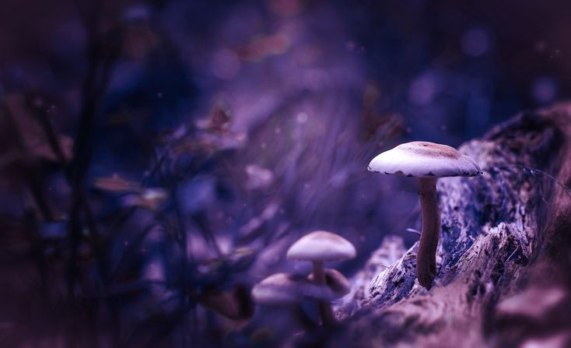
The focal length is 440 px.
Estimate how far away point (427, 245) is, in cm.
22.2
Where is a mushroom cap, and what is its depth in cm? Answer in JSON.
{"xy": [425, 161], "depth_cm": 18.3}
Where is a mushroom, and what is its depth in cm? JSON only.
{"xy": [427, 176], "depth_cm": 18.5}
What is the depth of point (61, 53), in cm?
29.3
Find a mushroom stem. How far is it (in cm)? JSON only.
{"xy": [428, 232], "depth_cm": 22.1}
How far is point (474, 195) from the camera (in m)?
0.28
